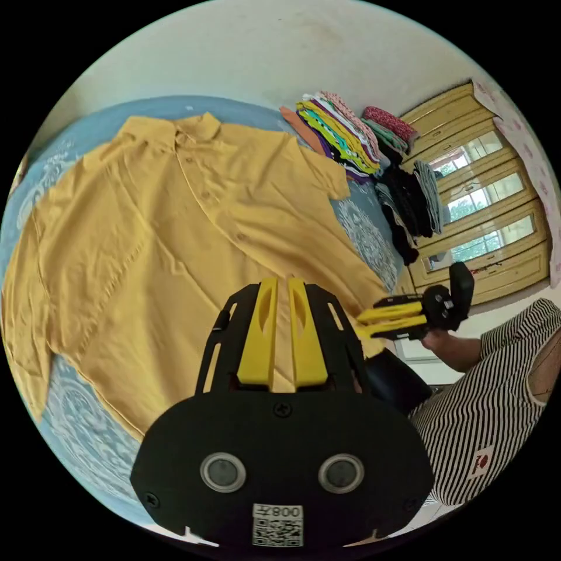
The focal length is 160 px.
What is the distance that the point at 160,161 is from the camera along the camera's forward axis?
0.833 feet

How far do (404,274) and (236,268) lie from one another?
7.301ft

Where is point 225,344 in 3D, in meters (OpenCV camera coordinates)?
(-0.028, 0.029, 0.075)

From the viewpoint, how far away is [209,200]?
0.315 meters

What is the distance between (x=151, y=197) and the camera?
238 mm

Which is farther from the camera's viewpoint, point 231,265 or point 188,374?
point 231,265

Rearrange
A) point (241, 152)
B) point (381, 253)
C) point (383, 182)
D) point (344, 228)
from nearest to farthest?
point (241, 152), point (344, 228), point (381, 253), point (383, 182)

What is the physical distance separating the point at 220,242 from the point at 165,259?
11.2 cm

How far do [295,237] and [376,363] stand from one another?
1.663ft

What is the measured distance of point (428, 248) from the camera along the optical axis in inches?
56.78

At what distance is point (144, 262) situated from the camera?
21.6cm

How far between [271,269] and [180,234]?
0.202 meters

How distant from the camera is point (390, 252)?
0.857 m

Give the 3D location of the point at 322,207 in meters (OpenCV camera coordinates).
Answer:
(0.139, -0.269, 0.519)

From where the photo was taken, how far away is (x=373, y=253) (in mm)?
689

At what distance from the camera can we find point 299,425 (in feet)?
0.138

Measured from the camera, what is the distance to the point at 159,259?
234 millimetres

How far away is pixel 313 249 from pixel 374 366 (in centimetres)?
45.8

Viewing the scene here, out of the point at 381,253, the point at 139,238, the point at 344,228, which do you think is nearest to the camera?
the point at 139,238

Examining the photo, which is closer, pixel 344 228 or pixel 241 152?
pixel 241 152

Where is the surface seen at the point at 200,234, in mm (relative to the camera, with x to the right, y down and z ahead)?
(-162, -102, 290)

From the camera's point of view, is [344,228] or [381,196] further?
[381,196]

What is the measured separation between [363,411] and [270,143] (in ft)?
2.361
